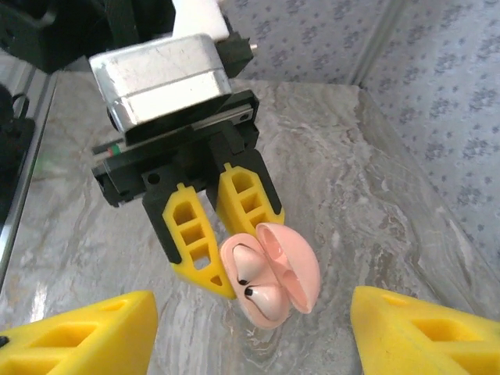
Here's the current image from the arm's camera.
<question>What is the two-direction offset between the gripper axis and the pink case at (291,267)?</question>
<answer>right 1.8 centimeters, down 2.4 centimeters</answer>
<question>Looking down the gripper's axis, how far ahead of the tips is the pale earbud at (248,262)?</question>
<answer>4.6 centimeters</answer>
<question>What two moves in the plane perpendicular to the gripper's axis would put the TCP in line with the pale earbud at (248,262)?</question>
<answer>left 0.2 centimeters, down 2.1 centimeters</answer>
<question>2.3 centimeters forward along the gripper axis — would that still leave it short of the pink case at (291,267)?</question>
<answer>yes</answer>
